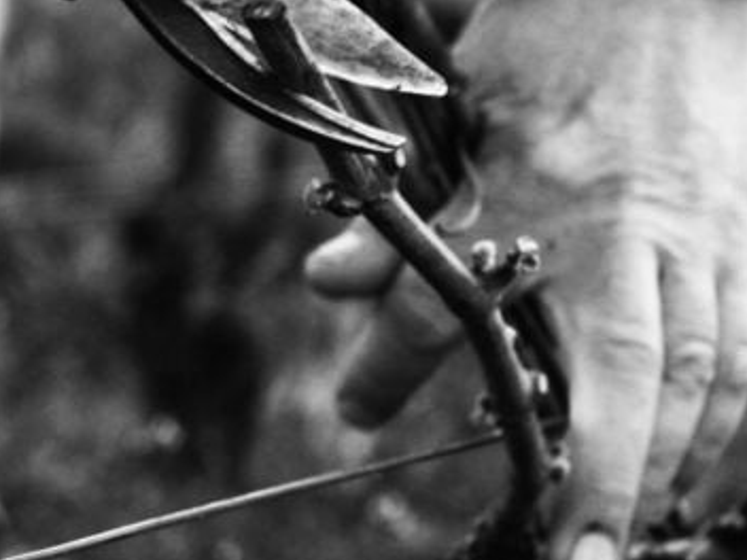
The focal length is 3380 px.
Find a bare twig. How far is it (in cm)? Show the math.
Position in the image: (425, 261)
Edges: (264, 7), (548, 478)
Apparent size = √((548 − 264)² + (478 − 7)²) = 550 px
Physical size ≈ 11.9 cm
Depth = focal length × physical size / apparent size = 3380 × 11.9 / 550 = 73.1 cm
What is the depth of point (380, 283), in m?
0.839
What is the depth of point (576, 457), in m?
0.785
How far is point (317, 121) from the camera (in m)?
0.694
